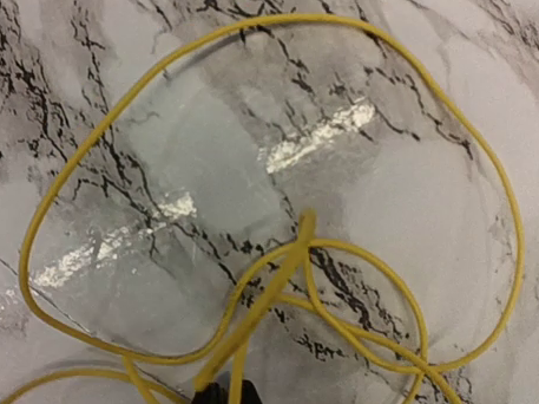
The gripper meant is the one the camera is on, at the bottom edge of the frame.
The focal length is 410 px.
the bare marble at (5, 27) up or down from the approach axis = up
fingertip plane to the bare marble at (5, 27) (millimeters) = 44
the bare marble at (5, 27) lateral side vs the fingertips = left
